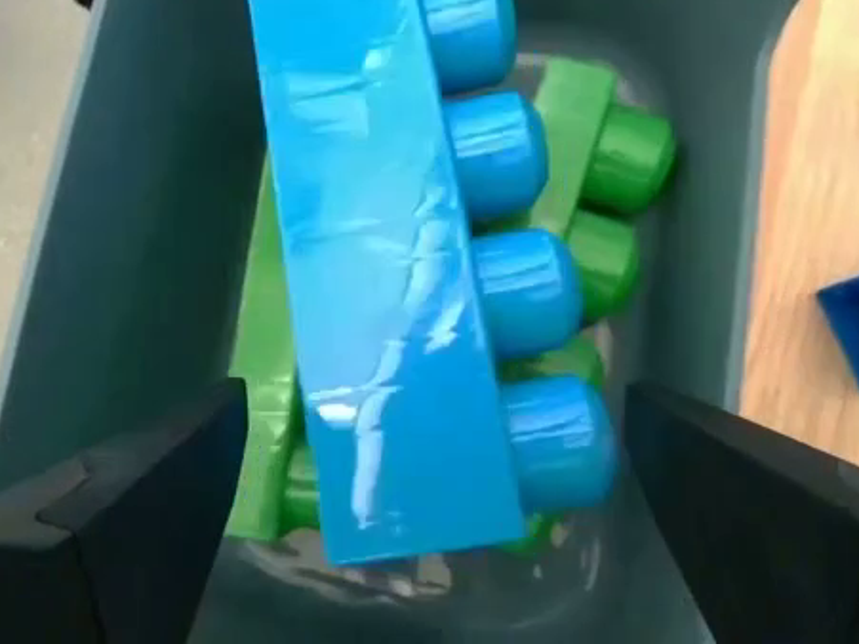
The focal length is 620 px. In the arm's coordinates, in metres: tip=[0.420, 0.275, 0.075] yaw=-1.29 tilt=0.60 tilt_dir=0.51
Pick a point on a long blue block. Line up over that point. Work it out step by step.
Long blue block: pixel (442, 435)
Spot straight below the gripper: (443, 414)
Error right in the image ≈ 0.000 m
Error up in the image ≈ -0.003 m
Image right, in the arm's axes = (cos(yaw), sin(yaw)) = (cos(-1.29), sin(-1.29)) = (0.277, -0.961)
Image up, in the arm's axes = (-sin(yaw), cos(yaw)) = (0.961, 0.277)
Move = error right × image right + error up × image up = 0.000 × (0.277, -0.961) + (-0.003) × (0.961, 0.277) = (-0.003, -0.001) m
Target = tip + move = (0.420, 0.275) + (-0.003, -0.001) = (0.417, 0.274) m
Distance to move = √((-0.003)² + (-0.001)²) = 0.003 m
Lined up before the move (within 0.02 m)? 0.003 < 0.02, so yes
